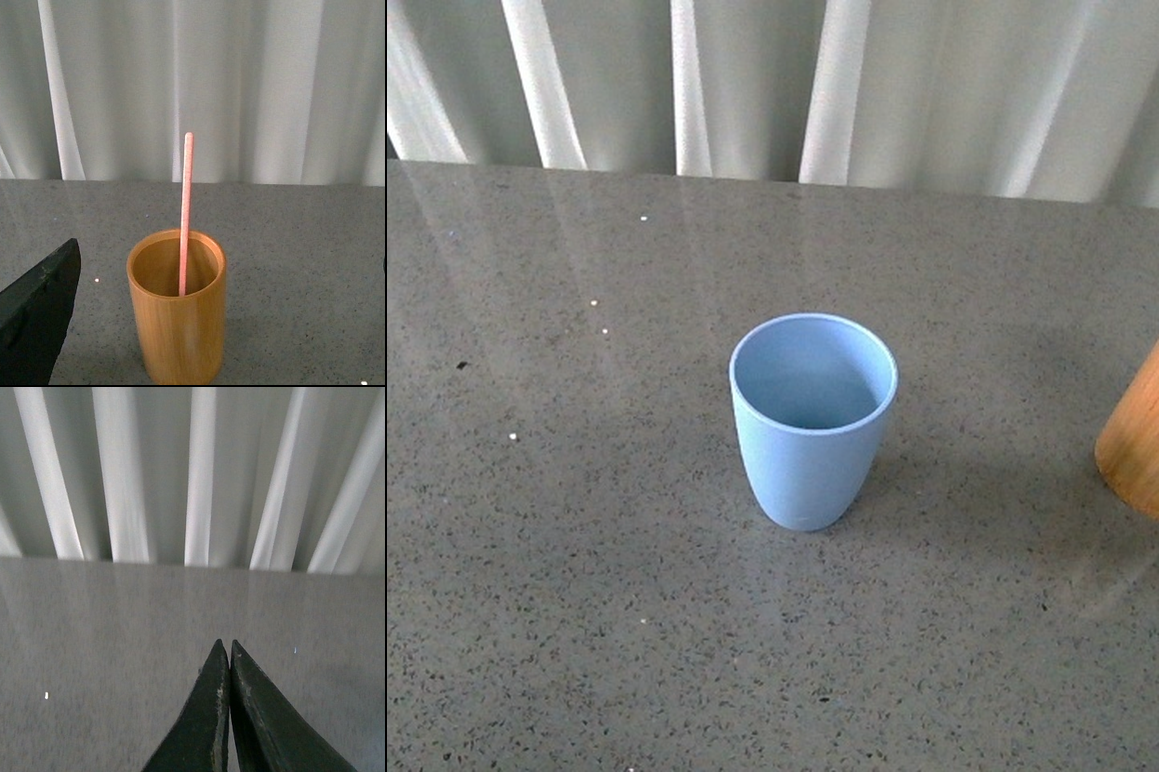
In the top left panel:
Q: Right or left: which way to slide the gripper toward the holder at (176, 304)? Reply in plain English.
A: It's left for the holder at (176, 304).
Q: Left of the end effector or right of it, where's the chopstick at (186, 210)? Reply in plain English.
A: Left, judging by the image.
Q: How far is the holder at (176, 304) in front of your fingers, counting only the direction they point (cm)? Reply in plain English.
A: Estimated 11.4 centimeters.
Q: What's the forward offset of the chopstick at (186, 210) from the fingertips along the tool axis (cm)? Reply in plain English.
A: About 19.3 centimeters along the axis.
